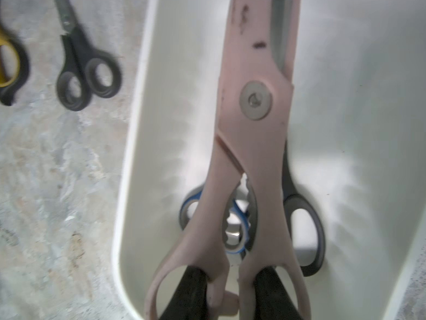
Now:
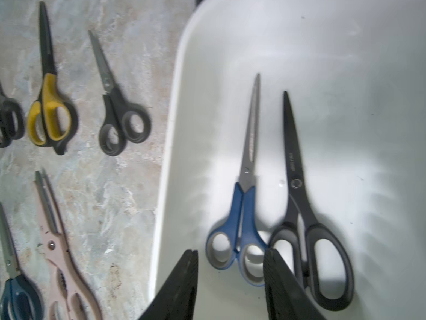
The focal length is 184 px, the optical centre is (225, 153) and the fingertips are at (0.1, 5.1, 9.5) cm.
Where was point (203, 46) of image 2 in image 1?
out of view
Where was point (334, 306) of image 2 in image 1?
[305, 272]
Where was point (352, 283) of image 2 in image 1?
[323, 251]
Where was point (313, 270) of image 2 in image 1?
[289, 237]
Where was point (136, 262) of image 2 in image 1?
[101, 230]
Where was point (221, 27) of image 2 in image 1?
out of view
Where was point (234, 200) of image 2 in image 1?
[212, 164]
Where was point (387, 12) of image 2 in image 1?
out of view
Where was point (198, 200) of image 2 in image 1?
[173, 166]
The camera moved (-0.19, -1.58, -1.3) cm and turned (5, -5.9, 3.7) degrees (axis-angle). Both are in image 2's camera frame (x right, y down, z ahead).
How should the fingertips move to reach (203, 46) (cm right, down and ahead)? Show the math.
In image 1: out of view, so can't triangulate
Depth by eye ≈ 12.9 cm
Right of the camera ≈ -1.6 cm
Down from the camera ≈ -7.0 cm
Offset = (right, down, depth) - fingertips = (-1.6, -7.0, 12.9) - (0.1, 5.1, 9.5) = (-1.7, -12.1, 3.4) cm
Would closing now pinch that exact spot? no
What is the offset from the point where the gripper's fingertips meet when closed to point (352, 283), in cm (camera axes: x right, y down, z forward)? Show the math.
In image 1: (323, 251)
Lens distortion: small, but non-square pixels can throw off triangulation
Depth by eye ≈ 14.8 cm
Right of the camera ≈ 10.2 cm
Down from the camera ≈ 9.7 cm
Offset = (right, down, depth) - fingertips = (10.2, 9.7, 14.8) - (0.1, 5.1, 9.5) = (10.1, 4.6, 5.3) cm
Would closing now pinch that exact spot? no
